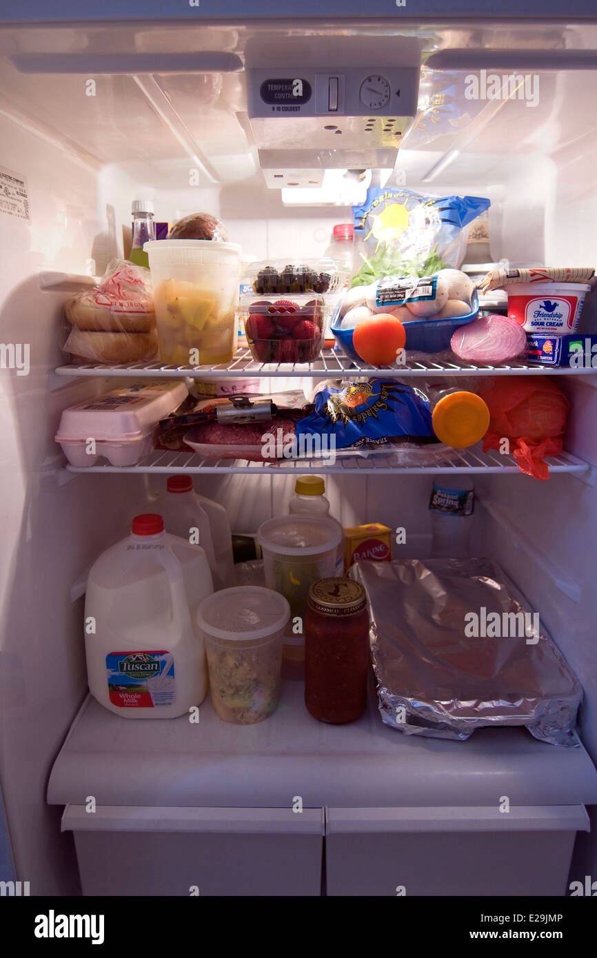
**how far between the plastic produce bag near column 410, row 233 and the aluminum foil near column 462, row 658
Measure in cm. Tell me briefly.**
Close to 58.5 cm.

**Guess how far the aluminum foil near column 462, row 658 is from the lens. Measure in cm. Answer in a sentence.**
I'd estimate 95.9 cm.

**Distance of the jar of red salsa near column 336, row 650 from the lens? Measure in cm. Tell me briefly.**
Close to 87.4 cm.

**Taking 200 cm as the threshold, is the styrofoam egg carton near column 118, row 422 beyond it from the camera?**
no

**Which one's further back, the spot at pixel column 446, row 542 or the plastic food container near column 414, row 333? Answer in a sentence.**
I'd go with the spot at pixel column 446, row 542.

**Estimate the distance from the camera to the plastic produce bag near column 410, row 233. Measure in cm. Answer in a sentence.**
The camera is 97.3 cm from the plastic produce bag near column 410, row 233.

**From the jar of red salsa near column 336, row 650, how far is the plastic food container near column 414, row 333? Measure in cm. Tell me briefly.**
About 40.4 cm, straight-line.

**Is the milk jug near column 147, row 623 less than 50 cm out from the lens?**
no

